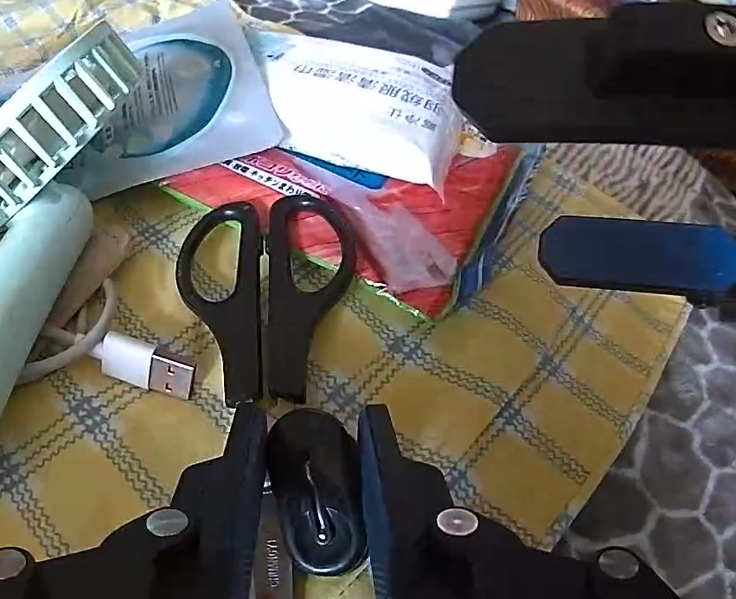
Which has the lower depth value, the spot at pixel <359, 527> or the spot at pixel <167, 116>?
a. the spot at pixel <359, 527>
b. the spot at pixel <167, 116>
a.
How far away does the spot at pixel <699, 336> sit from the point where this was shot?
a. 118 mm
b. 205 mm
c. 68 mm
b.
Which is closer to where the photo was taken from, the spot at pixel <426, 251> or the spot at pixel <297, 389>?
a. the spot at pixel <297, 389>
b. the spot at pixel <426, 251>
a.
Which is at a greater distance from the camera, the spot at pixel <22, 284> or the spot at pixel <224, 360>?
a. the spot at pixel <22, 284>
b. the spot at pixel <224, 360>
b.
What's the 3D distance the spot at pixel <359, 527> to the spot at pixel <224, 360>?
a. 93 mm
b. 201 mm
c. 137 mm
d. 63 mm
d.
